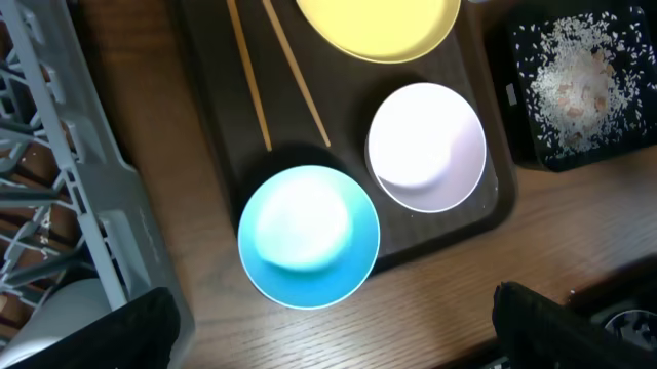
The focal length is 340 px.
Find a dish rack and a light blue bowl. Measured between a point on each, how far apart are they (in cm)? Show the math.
Dish rack: pixel (53, 118), depth ≈ 19.1 cm
Light blue bowl: pixel (304, 286), depth ≈ 30.3 cm
Difference in the image plane ≈ 18.9 cm
Depth difference = 30.3 − 19.1 = 11.2 cm
Straight-line distance = √(difference in the image plane² + depth difference²) = √(18.9² + 11.2²) = 22.0 cm
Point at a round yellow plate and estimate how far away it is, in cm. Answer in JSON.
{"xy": [386, 31], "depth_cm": 34.8}
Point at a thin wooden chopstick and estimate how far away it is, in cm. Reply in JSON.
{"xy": [277, 26], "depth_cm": 32.4}
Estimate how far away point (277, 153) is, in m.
0.321
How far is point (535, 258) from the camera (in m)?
0.386
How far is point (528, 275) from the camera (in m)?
0.384
